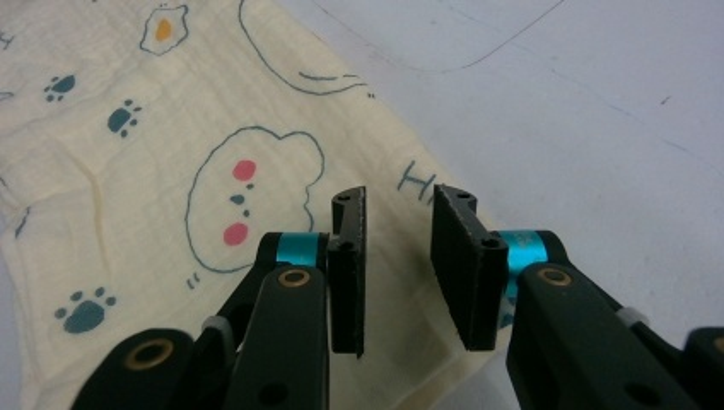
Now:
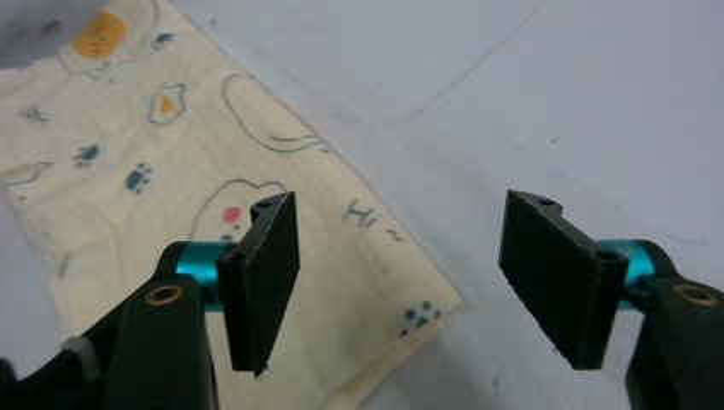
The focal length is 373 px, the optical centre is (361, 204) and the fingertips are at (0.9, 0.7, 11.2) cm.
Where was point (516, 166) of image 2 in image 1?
[613, 130]
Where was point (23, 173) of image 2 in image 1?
out of view
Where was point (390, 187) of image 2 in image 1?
[448, 146]
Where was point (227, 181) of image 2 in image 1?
[241, 128]
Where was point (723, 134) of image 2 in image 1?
out of view
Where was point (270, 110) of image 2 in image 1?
[300, 39]
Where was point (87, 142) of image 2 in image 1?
[61, 71]
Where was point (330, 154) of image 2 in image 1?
[377, 101]
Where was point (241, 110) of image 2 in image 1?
[261, 38]
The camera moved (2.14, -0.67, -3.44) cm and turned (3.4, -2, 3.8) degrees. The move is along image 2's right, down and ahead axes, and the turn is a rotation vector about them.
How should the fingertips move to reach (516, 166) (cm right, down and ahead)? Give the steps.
Match in image 1: (613, 130)
Lens distortion: small
Without the rotation = (613, 130) rotated by (-3.4, 2, -3.8) degrees = (625, 134)
Disparity in x = 625 - 516 = 109 px
Pixels from centre = 625 - 361 = 264 px
Depth = (focal length · move right - pixels from centre · move ahead) / disparity = (373 · 2.14 - 264 · (-3.44)) / 109 = (798.22 - (-908.16)) / 109 = 1706.38 / 109 = 15.7 cm
Right of the camera = (x - centre x) · depth / focal length = (516 - 361) · 15.7 / 373 = 6.5 cm
Down from the camera = (y - centre y) · depth / focal length = (166 - 204) · 15.7 / 373 = -1.6 cm
Offset = (right, down, depth) - fingertips = (6.5, -1.6, 15.7) - (0.9, 0.7, 11.2) = (5.6, -2.3, 4.5) cm
Between the fingers? no
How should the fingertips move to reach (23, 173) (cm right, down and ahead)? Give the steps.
Match in image 1: out of view, so can't triangulate
Depth ≈ 21.8 cm
Right of the camera ≈ -20.0 cm
Down from the camera ≈ -1.8 cm
Offset = (right, down, depth) - fingertips = (-20.0, -1.8, 21.8) - (0.9, 0.7, 11.2) = (-20.9, -2.5, 10.6) cm
Between the fingers? no
